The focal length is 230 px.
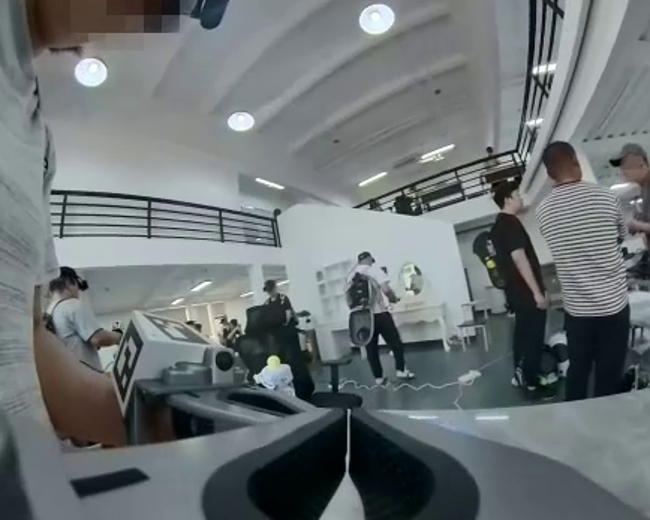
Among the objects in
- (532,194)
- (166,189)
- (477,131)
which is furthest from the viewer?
(477,131)

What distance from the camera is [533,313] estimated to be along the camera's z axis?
1250 millimetres

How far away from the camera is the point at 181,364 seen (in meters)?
0.136

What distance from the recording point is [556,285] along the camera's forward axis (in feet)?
11.711

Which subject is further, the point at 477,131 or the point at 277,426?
the point at 477,131

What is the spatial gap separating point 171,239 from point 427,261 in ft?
15.112

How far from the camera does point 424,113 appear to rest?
5627 millimetres

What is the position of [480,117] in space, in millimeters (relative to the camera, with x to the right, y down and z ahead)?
(4511, -4551, 5524)

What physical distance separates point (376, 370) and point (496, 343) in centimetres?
188.5

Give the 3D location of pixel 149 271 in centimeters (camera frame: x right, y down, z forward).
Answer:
(-327.7, 11.7, 371.9)

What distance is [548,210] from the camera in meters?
0.807

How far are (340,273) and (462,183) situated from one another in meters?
3.614

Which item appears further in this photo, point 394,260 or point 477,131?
point 477,131

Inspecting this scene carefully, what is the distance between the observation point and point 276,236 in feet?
19.572

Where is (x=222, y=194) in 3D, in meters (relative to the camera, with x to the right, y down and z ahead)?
(-2.428, -1.595, 5.215)

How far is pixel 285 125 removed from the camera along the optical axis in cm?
587.7

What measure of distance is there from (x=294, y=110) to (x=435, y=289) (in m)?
5.456

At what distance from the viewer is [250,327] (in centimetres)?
148.2

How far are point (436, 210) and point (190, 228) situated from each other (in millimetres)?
5173

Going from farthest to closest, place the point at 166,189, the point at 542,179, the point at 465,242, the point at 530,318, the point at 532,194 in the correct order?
the point at 465,242, the point at 166,189, the point at 532,194, the point at 542,179, the point at 530,318

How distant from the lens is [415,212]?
17.828 ft

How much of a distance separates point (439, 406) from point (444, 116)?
7.337m

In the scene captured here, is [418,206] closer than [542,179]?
No
